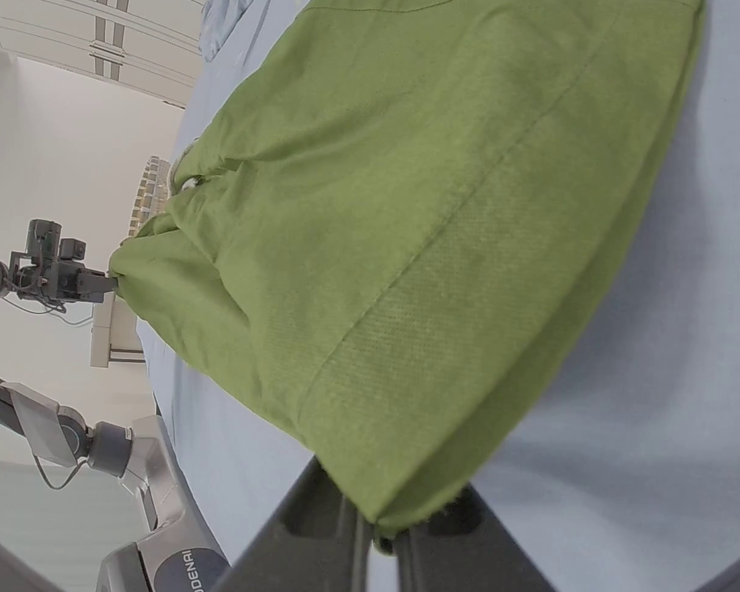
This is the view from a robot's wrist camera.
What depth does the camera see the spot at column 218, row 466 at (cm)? 22.3
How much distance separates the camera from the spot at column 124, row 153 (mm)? 1930
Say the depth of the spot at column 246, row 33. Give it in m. 0.432
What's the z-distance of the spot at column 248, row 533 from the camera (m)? 0.174
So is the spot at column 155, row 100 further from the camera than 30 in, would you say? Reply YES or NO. YES
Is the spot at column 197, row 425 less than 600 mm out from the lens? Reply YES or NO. YES
